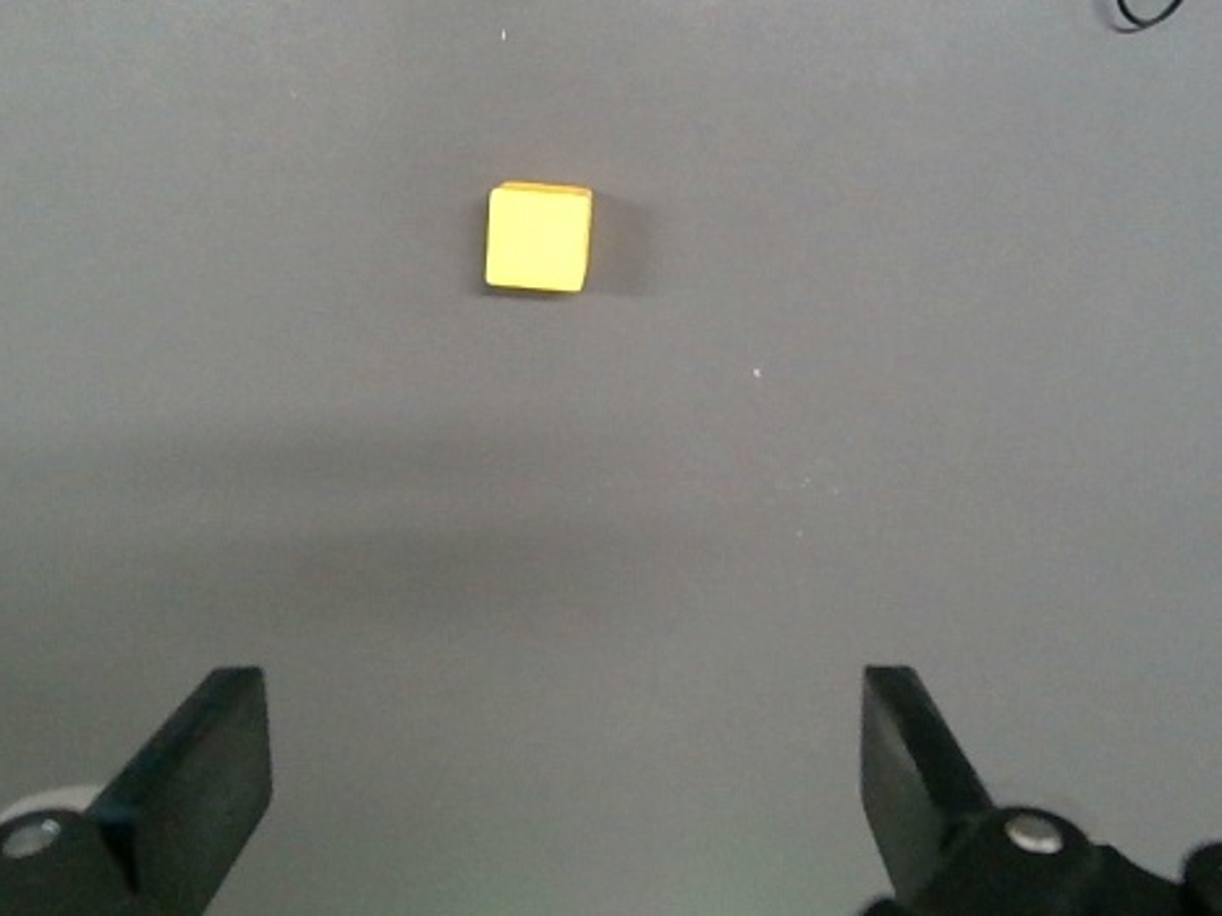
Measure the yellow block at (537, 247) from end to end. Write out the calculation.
Actual size ≈ 5.6 cm
Edges: (534, 290), (542, 183)
Size in pixels = √((542 - 534)² + (290 - 183)²) = 107 px
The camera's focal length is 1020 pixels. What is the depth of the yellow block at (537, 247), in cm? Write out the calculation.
Depth = focal length · actual size / size in pixels = 1020 · 5.6 / 107 = 53.4 cm
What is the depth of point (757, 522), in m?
0.604
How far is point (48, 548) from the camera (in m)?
0.618
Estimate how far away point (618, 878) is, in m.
0.658
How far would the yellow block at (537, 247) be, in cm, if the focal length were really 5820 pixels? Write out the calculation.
Depth = focal length · actual size / size in pixels = 5820 · 5.6 / 107 = 304.6 cm
